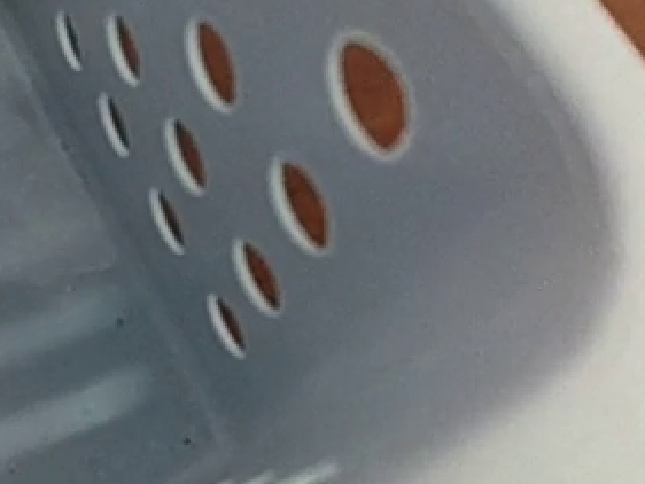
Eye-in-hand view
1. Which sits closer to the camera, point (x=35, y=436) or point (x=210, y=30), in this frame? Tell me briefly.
Point (x=210, y=30), it seems.
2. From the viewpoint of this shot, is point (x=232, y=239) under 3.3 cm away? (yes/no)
no
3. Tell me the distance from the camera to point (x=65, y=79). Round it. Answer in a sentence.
Point (x=65, y=79) sits about 10 cm away.
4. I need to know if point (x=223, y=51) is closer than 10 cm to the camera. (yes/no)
yes
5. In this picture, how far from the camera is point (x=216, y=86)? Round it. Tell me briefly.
Estimated at 7 cm.
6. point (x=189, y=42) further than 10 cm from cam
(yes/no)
no
